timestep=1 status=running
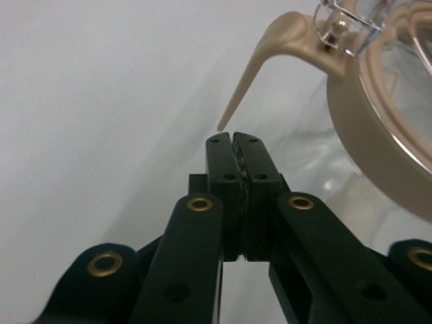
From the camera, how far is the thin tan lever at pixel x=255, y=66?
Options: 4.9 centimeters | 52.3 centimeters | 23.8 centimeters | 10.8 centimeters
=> 10.8 centimeters
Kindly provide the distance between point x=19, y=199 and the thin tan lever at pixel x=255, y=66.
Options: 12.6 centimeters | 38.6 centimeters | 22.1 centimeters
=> 12.6 centimeters
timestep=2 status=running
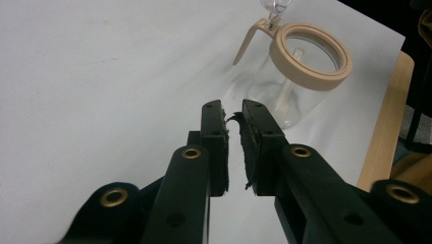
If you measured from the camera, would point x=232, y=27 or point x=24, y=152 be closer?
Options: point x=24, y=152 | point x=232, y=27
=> point x=24, y=152
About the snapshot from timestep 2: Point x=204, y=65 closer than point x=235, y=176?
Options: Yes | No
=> No
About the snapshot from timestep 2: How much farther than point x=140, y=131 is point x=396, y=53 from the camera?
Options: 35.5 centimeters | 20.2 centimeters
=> 20.2 centimeters
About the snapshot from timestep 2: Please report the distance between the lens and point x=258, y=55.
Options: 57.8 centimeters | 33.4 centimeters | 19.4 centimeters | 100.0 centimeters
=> 33.4 centimeters
